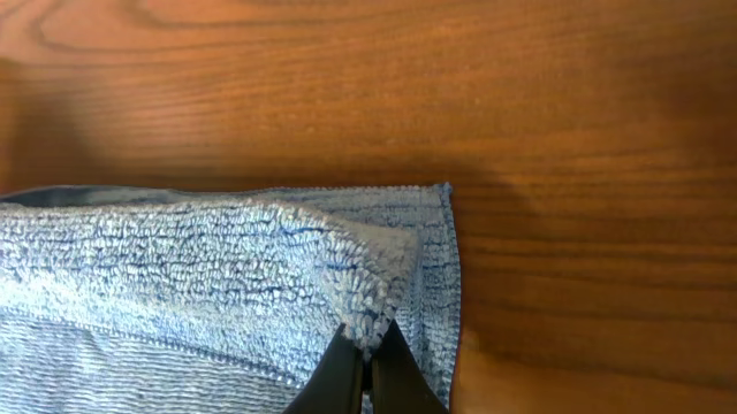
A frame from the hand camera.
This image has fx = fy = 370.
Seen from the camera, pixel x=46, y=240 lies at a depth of 163 mm.
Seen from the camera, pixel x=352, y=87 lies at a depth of 179 mm.
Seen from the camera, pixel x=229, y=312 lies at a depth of 142 mm.
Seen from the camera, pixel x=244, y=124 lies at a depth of 195 mm.
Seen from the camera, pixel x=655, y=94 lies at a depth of 133 mm.
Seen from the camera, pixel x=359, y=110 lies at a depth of 173 mm.
